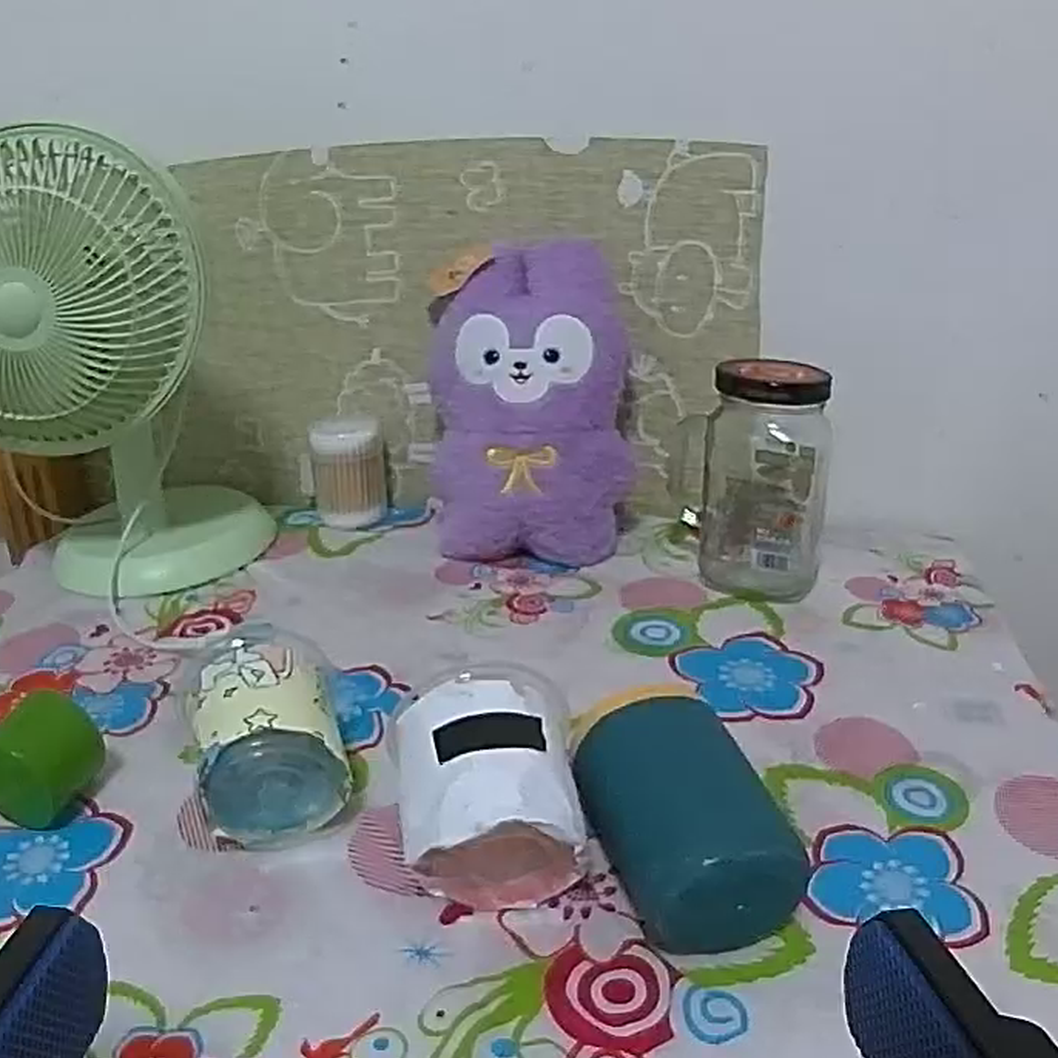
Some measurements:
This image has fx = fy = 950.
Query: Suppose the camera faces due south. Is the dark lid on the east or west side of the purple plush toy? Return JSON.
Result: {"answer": "west"}
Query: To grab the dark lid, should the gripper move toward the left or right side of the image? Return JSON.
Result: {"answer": "right"}
